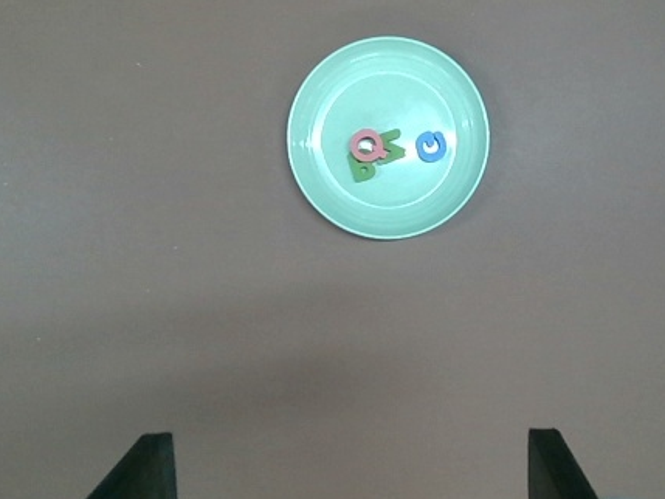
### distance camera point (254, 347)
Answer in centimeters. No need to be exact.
63 centimeters from the camera.

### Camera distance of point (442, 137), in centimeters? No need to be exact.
About 59 centimeters from the camera.

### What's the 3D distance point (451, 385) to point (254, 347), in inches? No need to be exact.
8 inches

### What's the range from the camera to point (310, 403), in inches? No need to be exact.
Point (310, 403) sits about 25 inches away.

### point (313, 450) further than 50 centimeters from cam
yes

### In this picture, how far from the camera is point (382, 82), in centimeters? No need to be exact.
Its depth is about 59 centimeters.

